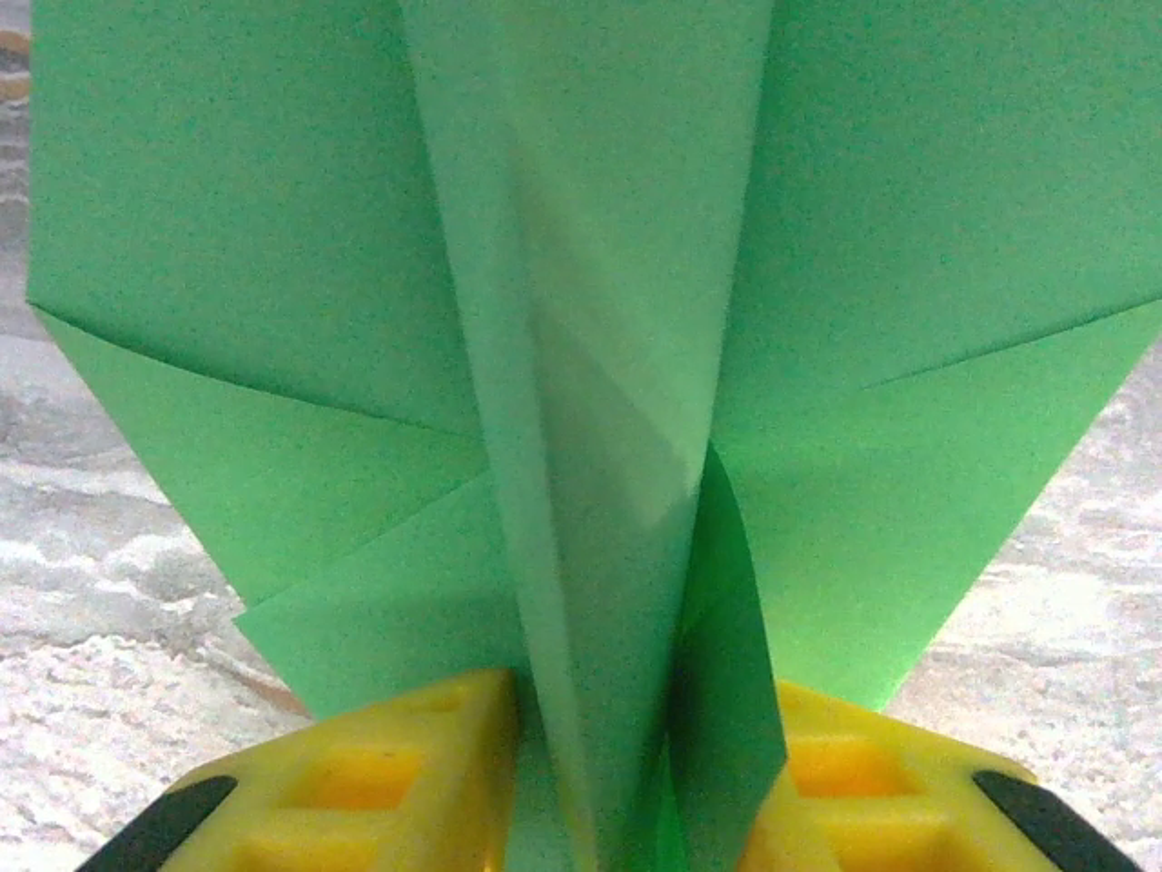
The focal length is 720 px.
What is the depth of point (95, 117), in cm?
7.3
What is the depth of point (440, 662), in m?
0.090
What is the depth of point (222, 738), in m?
0.093
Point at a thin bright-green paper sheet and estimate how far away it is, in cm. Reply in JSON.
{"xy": [418, 282], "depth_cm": 7.8}
